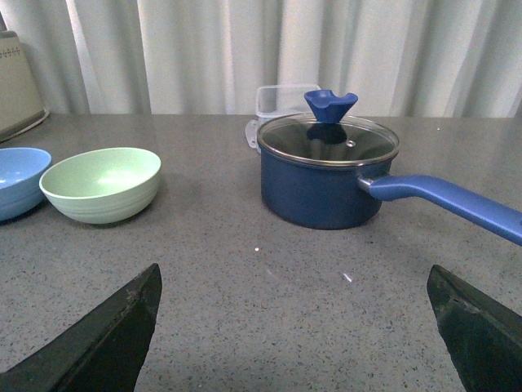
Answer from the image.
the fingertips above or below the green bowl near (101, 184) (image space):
below
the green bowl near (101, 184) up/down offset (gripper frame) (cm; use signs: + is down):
13.3
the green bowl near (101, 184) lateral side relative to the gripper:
left
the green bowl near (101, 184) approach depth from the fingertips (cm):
31.7
